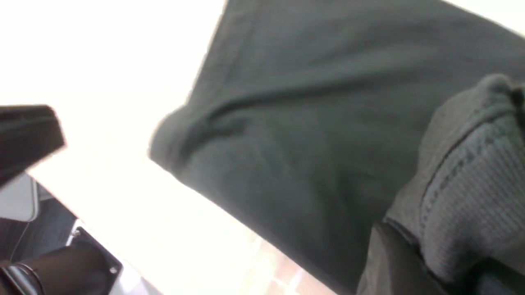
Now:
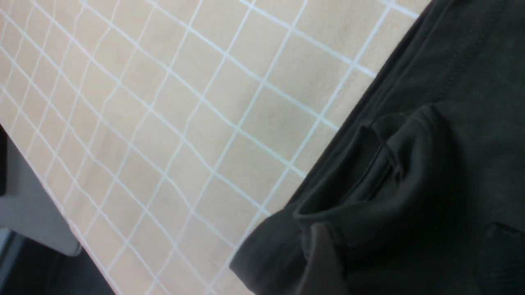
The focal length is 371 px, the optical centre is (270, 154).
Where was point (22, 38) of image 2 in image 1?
out of view
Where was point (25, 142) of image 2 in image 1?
out of view
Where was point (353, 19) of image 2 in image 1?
out of view
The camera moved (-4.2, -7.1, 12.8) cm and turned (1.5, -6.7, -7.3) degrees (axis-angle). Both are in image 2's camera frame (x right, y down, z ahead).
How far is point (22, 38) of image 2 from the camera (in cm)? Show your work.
Same point in image 1: out of view, so can't triangulate
Depth ~ 48.6 cm
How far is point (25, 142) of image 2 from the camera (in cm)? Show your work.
Same point in image 1: out of view, so can't triangulate
Depth ~ 47.1 cm
